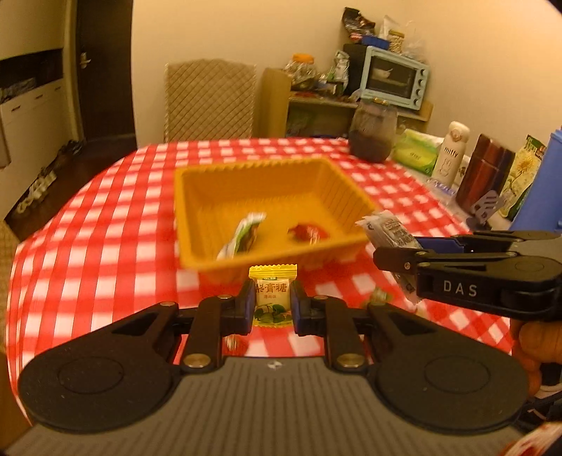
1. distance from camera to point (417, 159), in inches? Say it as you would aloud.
twenty-seven inches
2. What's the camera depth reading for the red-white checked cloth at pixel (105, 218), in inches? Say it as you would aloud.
fifteen inches
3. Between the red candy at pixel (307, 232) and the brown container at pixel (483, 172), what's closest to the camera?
the red candy
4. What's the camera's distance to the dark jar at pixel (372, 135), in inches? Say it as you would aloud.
twenty-four inches
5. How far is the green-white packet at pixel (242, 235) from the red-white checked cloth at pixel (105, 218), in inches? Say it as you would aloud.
ten inches
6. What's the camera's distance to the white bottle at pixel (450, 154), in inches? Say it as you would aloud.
twenty-two inches
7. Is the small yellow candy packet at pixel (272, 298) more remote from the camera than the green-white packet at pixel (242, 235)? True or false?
false
